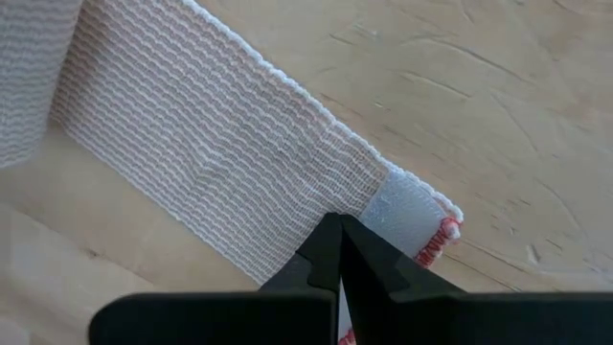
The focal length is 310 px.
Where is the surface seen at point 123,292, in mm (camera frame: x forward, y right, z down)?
(155, -94, 60)

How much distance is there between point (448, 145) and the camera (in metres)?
0.095

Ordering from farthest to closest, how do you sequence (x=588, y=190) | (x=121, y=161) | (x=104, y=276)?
(x=104, y=276) → (x=121, y=161) → (x=588, y=190)

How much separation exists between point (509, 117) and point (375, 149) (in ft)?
0.128

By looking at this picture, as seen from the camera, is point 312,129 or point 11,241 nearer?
point 312,129

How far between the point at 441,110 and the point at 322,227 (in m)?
0.050

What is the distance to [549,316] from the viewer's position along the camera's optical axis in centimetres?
3.6

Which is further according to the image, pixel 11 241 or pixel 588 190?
pixel 11 241

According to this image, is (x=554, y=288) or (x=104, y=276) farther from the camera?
(x=104, y=276)

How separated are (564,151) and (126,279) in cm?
18.4

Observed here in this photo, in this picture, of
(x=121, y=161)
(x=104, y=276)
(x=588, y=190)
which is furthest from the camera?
(x=104, y=276)

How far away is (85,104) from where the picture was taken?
0.121 metres

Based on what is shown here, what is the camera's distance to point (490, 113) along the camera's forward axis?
0.294ft

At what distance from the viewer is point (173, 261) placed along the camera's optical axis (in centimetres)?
13.9

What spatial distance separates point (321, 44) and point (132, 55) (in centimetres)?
6.8

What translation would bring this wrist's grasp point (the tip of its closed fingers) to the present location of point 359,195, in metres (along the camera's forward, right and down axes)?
(-0.005, 0.006, -0.011)

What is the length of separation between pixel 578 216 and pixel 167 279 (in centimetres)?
16.1

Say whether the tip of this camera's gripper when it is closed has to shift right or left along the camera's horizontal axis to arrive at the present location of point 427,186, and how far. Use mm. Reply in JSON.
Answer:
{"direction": "right", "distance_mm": 27}

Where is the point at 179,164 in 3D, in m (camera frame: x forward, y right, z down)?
(0.120, -0.051, -0.004)

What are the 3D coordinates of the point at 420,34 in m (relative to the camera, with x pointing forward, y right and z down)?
(0.087, 0.031, -0.039)

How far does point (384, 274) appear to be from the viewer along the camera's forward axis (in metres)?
0.065

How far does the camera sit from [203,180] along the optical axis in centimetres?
12.0

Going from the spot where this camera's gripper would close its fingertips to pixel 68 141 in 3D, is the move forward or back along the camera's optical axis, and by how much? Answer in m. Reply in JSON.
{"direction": "forward", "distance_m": 0.020}

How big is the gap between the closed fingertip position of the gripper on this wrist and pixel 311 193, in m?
0.016

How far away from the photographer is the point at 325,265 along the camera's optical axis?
0.225 feet

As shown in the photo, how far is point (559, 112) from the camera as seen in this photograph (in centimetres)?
8.6
